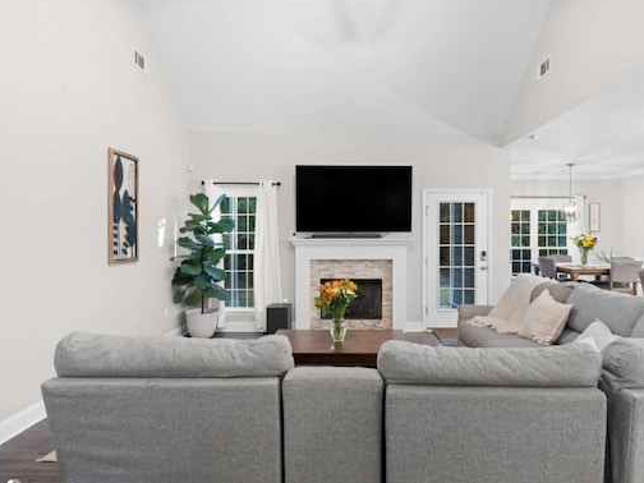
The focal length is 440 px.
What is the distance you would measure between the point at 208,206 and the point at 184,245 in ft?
2.67

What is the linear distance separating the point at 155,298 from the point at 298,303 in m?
1.80

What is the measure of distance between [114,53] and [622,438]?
478cm

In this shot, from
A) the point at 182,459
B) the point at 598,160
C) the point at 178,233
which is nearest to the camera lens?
the point at 182,459

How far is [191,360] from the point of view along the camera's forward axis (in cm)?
179

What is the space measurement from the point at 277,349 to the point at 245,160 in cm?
468

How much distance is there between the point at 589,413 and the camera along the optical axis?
1.53 meters

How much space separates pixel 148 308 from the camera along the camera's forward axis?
4996 millimetres

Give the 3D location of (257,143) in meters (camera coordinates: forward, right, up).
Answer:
(6.10, -0.88, 1.35)

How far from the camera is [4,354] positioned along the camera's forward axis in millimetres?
3054

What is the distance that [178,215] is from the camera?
5.72 meters

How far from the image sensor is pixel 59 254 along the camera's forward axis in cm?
355

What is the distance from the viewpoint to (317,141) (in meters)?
6.07

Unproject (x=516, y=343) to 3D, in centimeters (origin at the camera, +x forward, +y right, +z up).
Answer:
(341, 156, -81)

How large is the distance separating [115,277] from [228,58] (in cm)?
277

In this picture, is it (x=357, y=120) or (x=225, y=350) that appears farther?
(x=357, y=120)

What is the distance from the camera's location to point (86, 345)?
186 centimetres

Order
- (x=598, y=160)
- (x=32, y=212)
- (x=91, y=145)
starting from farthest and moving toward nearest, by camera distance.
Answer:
(x=598, y=160)
(x=91, y=145)
(x=32, y=212)

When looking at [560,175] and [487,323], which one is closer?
[487,323]

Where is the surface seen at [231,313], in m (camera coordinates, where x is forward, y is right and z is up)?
(6.25, -1.24, -1.00)

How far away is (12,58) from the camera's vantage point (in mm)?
3046

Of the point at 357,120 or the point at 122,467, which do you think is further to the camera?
the point at 357,120

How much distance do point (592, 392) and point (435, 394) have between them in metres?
0.57
